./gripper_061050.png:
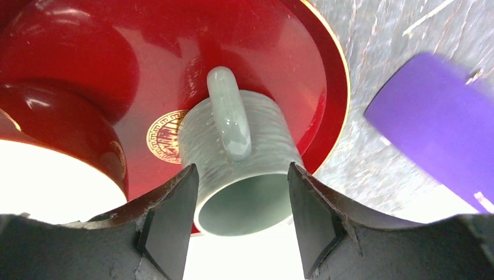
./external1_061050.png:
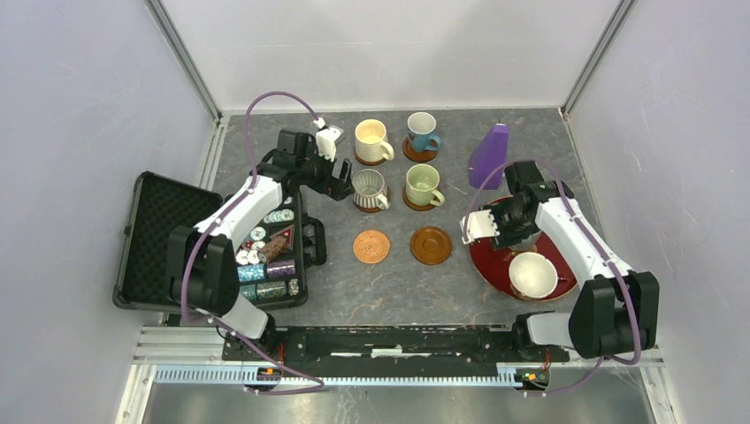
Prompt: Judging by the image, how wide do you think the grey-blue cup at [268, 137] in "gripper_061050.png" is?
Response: 8.7 cm

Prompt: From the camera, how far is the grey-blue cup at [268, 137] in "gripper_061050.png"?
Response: 18.2 cm

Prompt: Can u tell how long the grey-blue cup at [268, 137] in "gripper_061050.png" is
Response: 14.0 cm

